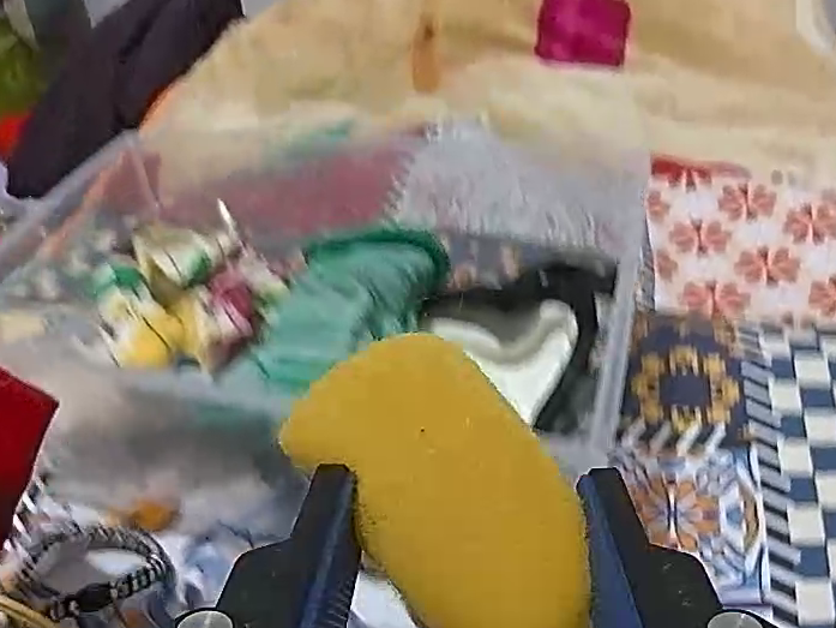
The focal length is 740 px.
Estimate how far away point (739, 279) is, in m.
0.413
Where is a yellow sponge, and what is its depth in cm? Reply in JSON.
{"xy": [465, 509], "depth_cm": 11.7}
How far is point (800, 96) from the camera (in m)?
0.598
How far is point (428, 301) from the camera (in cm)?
28.5
